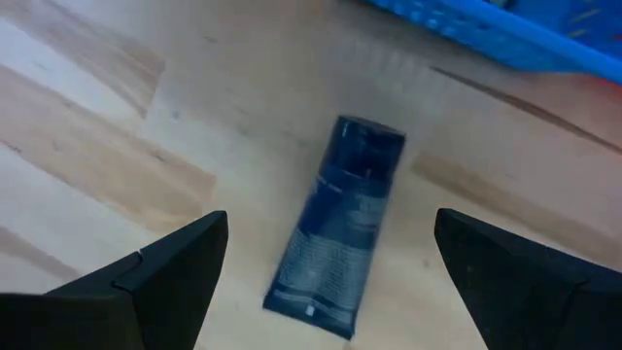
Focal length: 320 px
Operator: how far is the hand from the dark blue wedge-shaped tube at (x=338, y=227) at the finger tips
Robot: Around 0.8 in to the dark blue wedge-shaped tube at (x=338, y=227).
